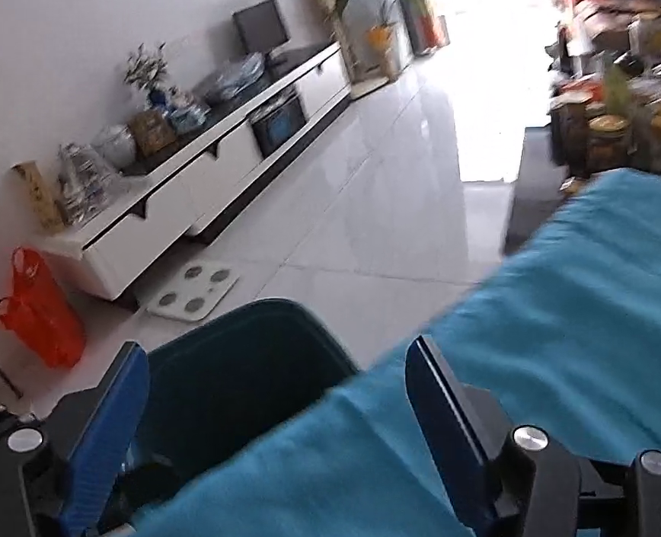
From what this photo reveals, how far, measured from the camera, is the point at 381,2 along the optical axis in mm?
2679

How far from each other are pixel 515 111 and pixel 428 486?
2267 millimetres

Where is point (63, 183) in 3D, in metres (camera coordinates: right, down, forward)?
(-0.922, -0.285, 1.417)

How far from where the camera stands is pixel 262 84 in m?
2.078

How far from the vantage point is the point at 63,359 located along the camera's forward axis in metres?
1.322

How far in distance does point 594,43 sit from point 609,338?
6.418 ft

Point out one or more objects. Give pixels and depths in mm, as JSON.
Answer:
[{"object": "white bathroom scale", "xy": [195, 290], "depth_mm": 1553}, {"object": "cluttered coffee table", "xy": [643, 124], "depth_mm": 731}, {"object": "bin", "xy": [228, 374], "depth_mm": 395}, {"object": "orange plastic bag", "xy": [42, 314], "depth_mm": 1258}, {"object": "long white TV cabinet", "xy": [209, 177], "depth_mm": 1736}, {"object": "cloth", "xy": [576, 391], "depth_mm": 198}]

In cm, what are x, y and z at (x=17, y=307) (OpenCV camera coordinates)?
(-94.8, 13.7, 120.2)

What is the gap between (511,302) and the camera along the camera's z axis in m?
0.253

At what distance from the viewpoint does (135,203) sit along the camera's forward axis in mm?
1455

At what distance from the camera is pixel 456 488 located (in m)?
0.083

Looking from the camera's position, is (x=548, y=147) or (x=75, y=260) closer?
(x=548, y=147)

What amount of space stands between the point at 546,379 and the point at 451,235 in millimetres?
1300

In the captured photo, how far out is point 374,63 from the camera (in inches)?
113.63

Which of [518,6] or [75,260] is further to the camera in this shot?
[518,6]

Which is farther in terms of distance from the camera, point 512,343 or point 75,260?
point 75,260

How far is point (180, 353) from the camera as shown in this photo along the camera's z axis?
0.373m

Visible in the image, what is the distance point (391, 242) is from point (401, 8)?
2222 mm
